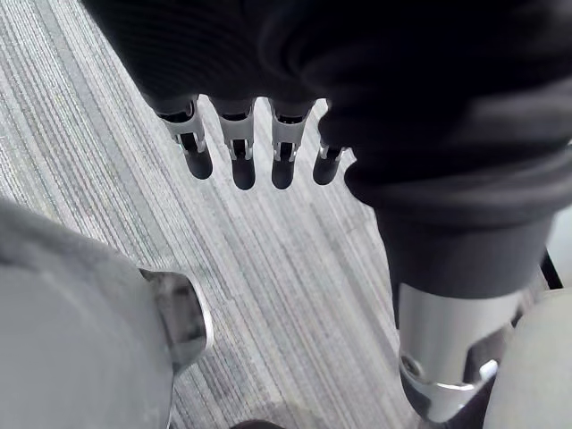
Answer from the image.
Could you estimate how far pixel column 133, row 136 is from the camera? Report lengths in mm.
~376 mm
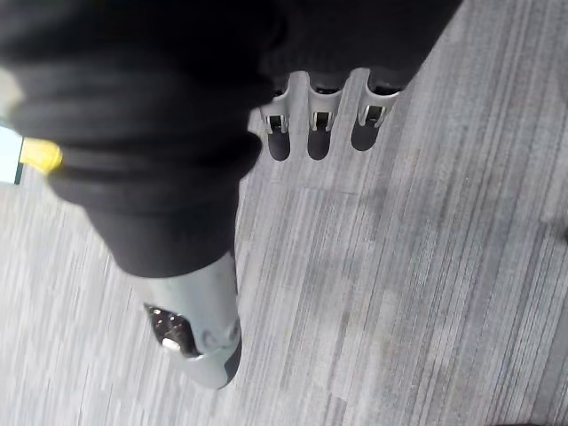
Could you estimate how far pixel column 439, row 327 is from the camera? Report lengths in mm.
~478 mm
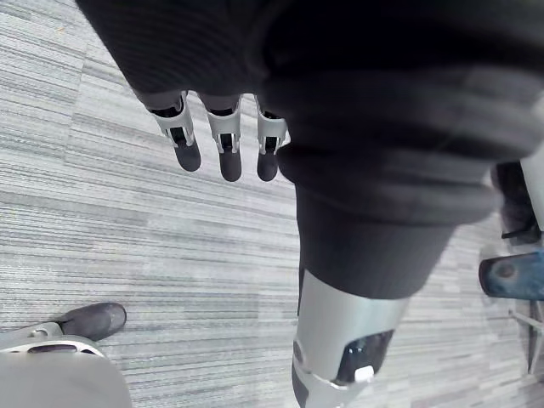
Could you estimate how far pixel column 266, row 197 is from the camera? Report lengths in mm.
~682 mm
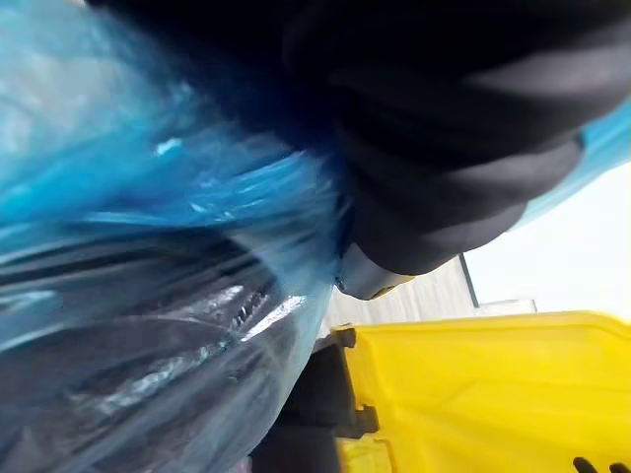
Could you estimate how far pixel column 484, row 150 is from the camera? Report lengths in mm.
~60 mm
